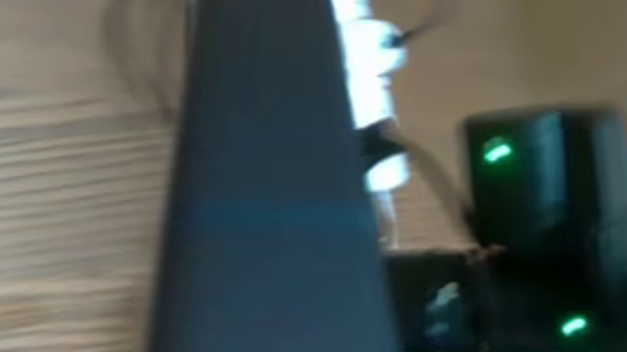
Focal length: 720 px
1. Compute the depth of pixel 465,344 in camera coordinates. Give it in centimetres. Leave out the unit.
35.5
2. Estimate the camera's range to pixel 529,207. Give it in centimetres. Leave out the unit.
34.4
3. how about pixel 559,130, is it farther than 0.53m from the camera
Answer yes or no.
no
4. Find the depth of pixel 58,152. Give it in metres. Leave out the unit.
0.445
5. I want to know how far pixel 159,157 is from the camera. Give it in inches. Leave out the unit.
20.0
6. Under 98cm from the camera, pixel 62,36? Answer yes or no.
yes
